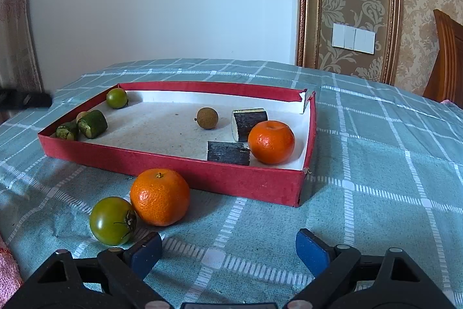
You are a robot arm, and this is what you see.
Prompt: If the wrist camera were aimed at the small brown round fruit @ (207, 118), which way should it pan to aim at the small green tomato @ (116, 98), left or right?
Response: Left.

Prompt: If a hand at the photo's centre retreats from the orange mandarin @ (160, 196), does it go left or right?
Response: Right.

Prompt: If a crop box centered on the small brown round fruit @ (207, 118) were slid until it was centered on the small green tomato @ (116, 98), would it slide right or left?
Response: Left.

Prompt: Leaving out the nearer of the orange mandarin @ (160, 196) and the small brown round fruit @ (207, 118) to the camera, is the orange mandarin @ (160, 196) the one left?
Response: No.

